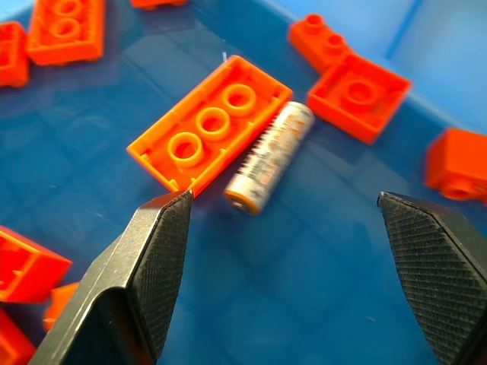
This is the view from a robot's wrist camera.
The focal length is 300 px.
Give your best guess for how wide the battery at pixel column 251, row 186 is.
Answer:
Close to 1.6 cm.
